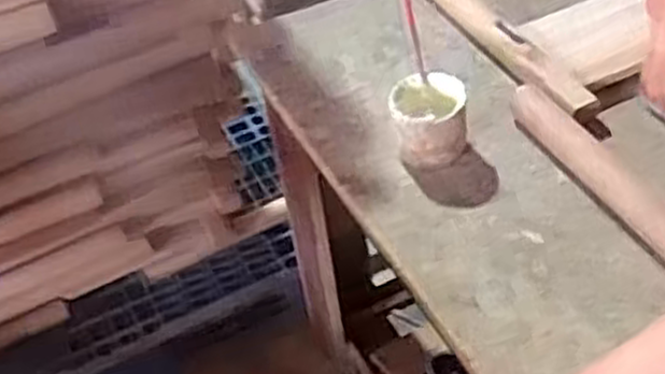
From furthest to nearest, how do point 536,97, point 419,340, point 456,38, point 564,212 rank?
point 419,340 → point 456,38 → point 536,97 → point 564,212

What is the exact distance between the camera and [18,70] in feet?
4.179

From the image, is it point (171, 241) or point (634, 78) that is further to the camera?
point (171, 241)

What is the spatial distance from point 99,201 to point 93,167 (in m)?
0.074

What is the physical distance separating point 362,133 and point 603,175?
11.45 inches

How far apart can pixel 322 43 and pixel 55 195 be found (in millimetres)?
543

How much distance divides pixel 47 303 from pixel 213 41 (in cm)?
55.3

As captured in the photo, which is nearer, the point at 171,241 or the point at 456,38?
the point at 456,38

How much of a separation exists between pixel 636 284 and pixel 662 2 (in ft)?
1.059

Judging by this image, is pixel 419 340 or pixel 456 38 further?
pixel 419 340

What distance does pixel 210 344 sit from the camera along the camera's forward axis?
1624mm

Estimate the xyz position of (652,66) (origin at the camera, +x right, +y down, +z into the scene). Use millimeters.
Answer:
(375, -142, 978)

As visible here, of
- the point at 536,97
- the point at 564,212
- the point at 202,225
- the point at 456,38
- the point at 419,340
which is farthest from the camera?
the point at 202,225

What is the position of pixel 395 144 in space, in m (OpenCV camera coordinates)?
(0.076, -0.051, 1.027)

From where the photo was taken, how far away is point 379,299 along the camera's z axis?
1.631m

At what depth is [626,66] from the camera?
1.056 metres

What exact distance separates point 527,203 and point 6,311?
0.975 m

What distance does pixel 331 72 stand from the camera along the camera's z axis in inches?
45.20

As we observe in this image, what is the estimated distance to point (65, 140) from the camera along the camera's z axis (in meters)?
1.395

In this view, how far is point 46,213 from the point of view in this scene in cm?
145.8

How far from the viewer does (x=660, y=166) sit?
96.9 cm

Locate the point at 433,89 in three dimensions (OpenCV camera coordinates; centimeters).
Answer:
(11.7, -11.2, 98.8)

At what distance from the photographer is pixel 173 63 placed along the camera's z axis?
1395 mm
